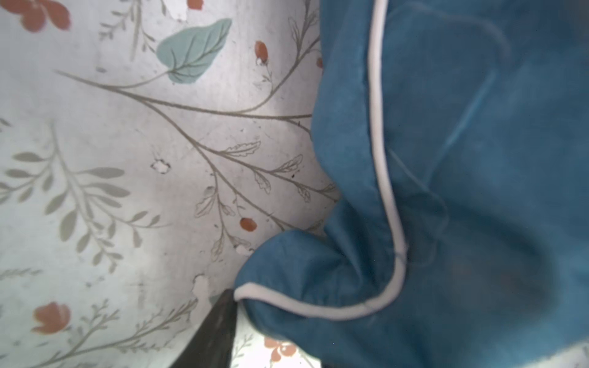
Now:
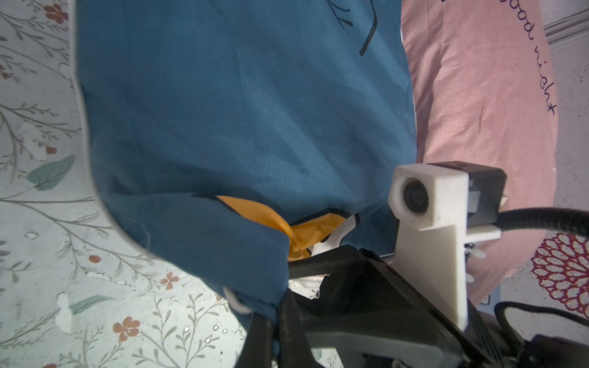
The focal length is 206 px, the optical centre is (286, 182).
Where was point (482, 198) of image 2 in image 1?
moved
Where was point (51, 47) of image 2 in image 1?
out of view
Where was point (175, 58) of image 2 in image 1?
out of view
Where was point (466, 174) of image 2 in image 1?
moved
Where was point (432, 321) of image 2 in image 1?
moved
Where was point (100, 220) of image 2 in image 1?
[260, 157]
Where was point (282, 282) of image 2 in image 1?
moved
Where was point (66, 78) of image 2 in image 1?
out of view
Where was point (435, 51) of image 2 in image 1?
out of view
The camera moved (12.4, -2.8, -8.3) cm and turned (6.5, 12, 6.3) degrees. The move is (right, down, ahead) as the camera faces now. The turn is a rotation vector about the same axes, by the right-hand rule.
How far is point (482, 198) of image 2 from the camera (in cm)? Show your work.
In image 1: it moved, so can't triangulate
Depth ≈ 9.7 cm
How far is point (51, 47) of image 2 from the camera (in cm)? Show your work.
In image 1: out of view, so can't triangulate
Depth ≈ 16.1 cm
